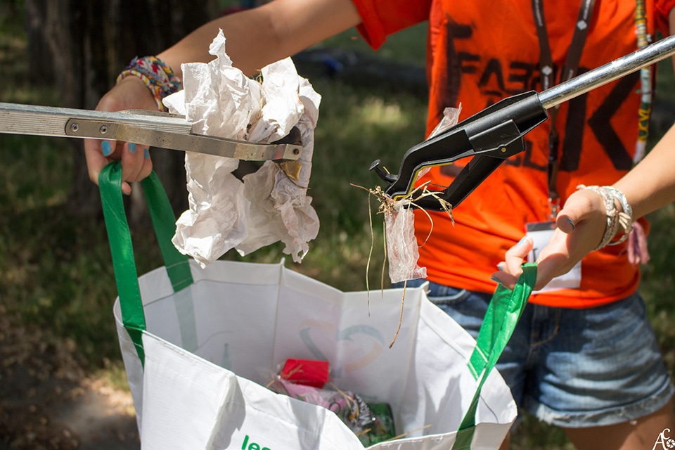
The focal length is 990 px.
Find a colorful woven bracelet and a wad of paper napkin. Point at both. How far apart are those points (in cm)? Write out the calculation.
Colorful woven bracelet: at (153, 76), depth ≈ 101.1 cm
Wad of paper napkin: at (261, 188), depth ≈ 99.4 cm
Gap in the image plane ≈ 16.0 cm
Depth gap = 101.1 - 99.4 = 1.7 cm
Straight-line distance = √(gap in the image plane² + depth gap²) = √(16.0² + 1.7²) = 16.1 cm
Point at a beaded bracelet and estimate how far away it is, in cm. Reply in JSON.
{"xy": [613, 213], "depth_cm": 95.9}
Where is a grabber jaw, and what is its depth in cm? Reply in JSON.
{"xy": [467, 143], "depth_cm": 85.8}
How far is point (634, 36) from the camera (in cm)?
104.1
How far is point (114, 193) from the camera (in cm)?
93.8
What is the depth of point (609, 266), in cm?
111.9
